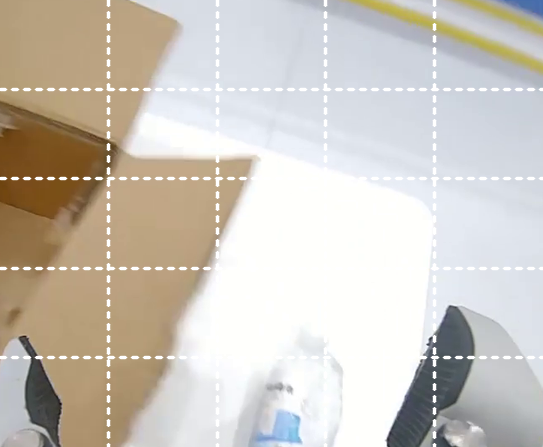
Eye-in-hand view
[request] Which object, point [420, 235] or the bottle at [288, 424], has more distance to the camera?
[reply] Point [420, 235].
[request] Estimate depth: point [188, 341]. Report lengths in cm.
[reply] 41.4 cm.
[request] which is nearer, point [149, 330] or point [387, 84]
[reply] Point [149, 330].
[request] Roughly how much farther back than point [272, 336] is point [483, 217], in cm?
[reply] 96.6 cm.
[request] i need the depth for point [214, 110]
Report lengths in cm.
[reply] 144.7 cm.
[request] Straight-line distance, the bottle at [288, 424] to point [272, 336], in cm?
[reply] 10.9 cm.
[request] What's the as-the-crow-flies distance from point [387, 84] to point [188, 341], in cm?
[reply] 155.0 cm.
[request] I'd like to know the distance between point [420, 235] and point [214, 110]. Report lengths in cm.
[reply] 105.7 cm.
